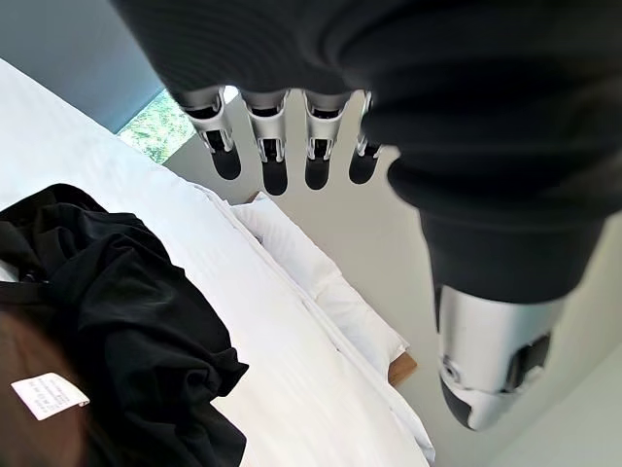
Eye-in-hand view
When pixel column 556, row 96 and pixel column 516, row 369 are compared by distance to the camera, the closer is pixel column 556, row 96.
The segment joining pixel column 156, row 25 and pixel column 258, row 34 has a length of 22 mm.
Pixel column 156, row 25 has a depth from the camera of 64 mm.
